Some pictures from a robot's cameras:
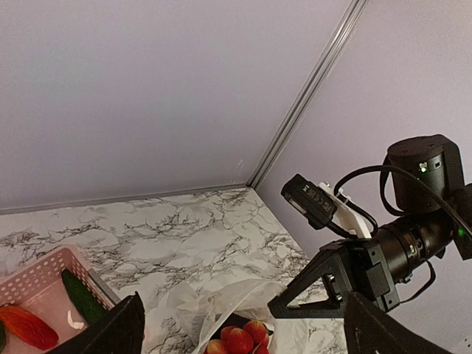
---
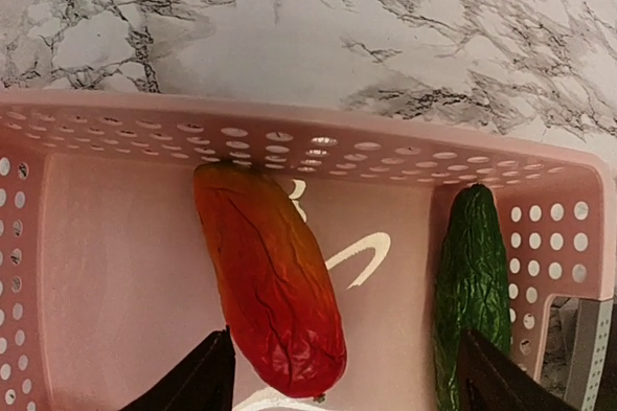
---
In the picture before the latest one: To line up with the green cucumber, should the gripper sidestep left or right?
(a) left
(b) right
a
